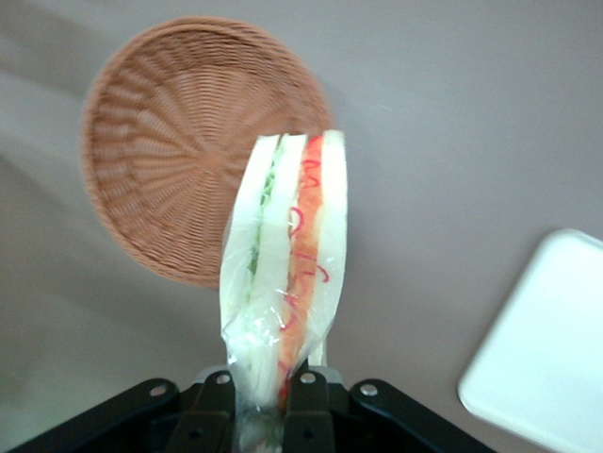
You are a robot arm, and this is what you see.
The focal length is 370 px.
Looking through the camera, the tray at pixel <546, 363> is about 0.47 meters away.
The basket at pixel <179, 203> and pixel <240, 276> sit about 0.34 meters from each other.
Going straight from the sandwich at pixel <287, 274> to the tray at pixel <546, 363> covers 0.48 meters.
